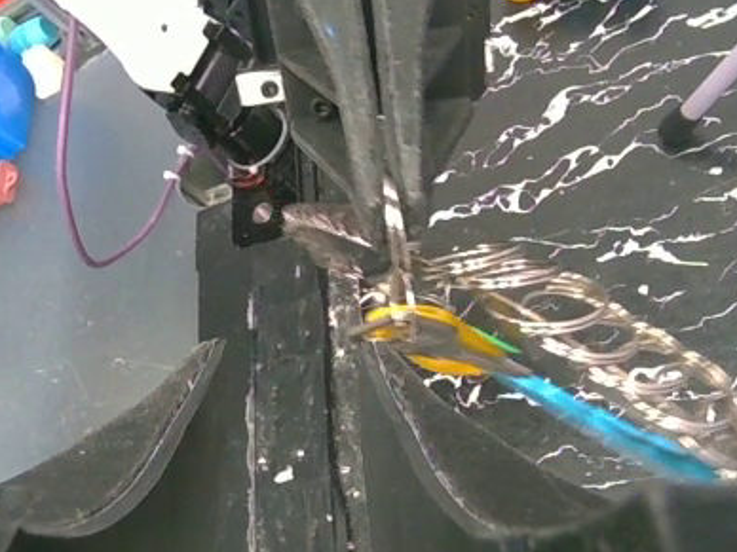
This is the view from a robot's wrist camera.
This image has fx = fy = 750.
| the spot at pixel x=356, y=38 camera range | 173 millimeters |
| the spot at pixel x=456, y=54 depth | 204 millimeters |
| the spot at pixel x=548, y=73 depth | 580 millimeters |
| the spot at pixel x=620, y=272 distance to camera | 496 millimeters |
